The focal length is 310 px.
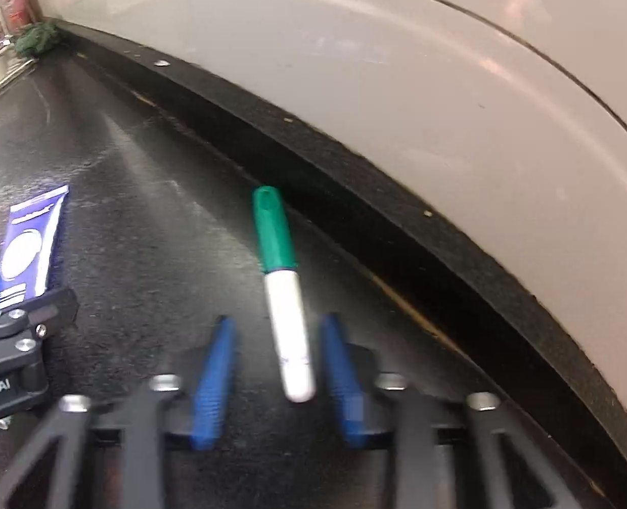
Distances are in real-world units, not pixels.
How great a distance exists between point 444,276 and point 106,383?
5.76 inches

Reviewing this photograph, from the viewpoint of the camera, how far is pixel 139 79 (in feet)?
0.579

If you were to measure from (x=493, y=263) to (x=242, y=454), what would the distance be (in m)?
0.119

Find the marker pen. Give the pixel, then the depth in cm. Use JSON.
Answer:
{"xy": [282, 302], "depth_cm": 12.0}

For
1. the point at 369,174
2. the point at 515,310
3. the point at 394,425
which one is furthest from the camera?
the point at 369,174

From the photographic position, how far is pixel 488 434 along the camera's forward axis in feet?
0.188

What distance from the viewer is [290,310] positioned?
0.120 m

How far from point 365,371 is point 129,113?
0.234 metres

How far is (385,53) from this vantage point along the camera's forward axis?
7.6cm

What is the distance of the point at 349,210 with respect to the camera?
0.121 m

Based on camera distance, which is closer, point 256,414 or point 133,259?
point 256,414

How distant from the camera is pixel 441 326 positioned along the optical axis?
0.126 meters

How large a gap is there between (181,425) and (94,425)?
0.074 feet

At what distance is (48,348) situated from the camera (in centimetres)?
10.7

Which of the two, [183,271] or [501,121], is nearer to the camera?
[501,121]

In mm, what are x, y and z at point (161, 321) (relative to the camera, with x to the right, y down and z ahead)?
(-66, 30, 123)

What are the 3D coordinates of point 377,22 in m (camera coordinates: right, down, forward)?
(0.020, -0.066, 0.069)

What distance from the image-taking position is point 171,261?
137mm
